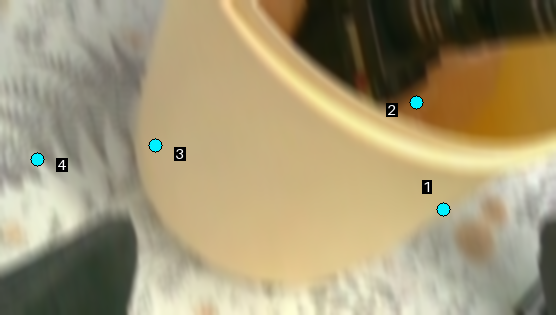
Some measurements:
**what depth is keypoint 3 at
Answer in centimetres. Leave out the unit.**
41.6

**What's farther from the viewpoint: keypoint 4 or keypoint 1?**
keypoint 4

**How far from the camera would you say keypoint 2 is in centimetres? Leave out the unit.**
38.4

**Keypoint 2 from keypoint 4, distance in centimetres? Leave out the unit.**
25.6

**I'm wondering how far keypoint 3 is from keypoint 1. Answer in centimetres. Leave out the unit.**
17.1

